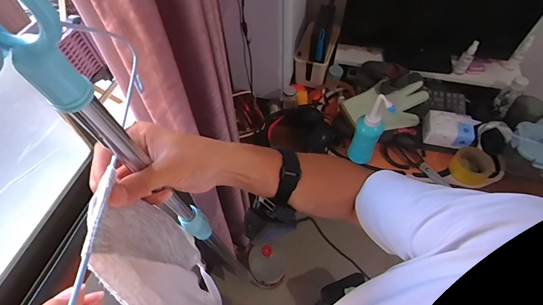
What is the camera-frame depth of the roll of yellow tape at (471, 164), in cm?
90.9
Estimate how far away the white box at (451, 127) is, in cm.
92.8
